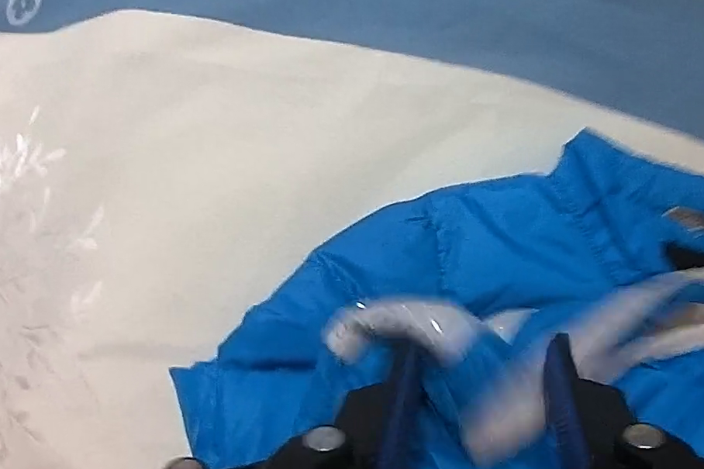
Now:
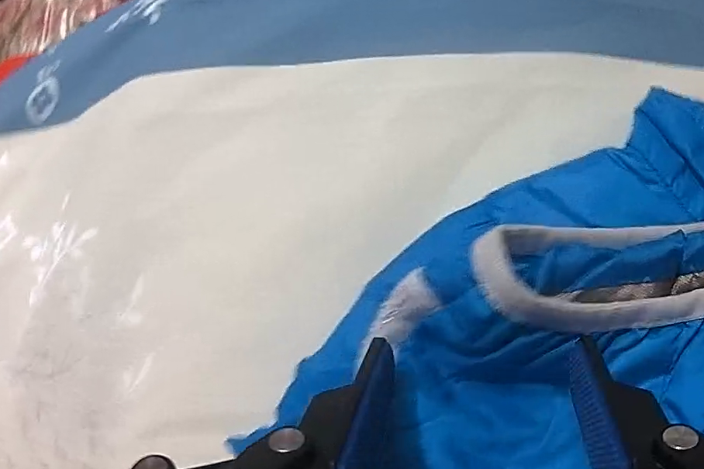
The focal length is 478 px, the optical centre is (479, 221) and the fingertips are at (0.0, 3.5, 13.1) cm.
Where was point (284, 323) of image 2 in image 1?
[231, 273]
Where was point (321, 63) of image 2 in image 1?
[300, 38]
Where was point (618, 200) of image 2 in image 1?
[532, 221]
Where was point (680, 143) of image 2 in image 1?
[597, 181]
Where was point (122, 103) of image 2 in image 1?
[104, 30]
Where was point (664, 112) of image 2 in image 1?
[590, 152]
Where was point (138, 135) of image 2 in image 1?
[116, 66]
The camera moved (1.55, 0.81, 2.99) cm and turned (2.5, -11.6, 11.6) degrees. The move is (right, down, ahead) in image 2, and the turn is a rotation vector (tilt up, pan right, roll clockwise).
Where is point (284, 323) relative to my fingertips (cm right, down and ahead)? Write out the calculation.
In image 1: (231, 273)
Lens distortion: too large to triangulate
Estimated depth ≈ 17.6 cm
Right of the camera ≈ -7.7 cm
Down from the camera ≈ 4.1 cm
From the fingertips = (right, down, depth) - fingertips = (-7.7, 4.1, 17.6) - (0.0, 3.5, 13.1) = (-7.7, 0.6, 4.5) cm
If I closed now, would that point be between the fingertips? no
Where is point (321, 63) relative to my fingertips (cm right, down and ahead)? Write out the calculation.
In image 1: (300, 38)
Lens distortion: too large to triangulate
Estimated depth ≈ 23.0 cm
Right of the camera ≈ -8.2 cm
Down from the camera ≈ -8.2 cm
From the fingertips = (right, down, depth) - fingertips = (-8.2, -8.2, 23.0) - (0.0, 3.5, 13.1) = (-8.2, -11.7, 9.9) cm
If I closed now, would that point be between the fingertips? no
